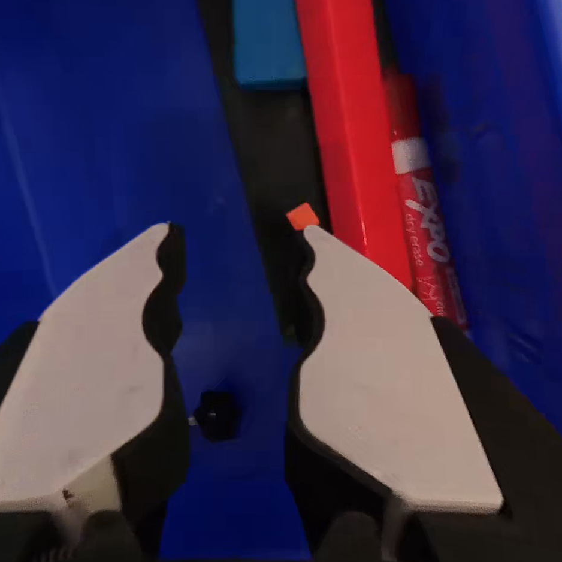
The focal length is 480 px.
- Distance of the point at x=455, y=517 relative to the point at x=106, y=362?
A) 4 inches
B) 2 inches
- B)
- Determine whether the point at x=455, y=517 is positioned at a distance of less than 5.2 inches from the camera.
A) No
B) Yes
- B)
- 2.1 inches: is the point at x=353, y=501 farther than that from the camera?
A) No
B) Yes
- B)
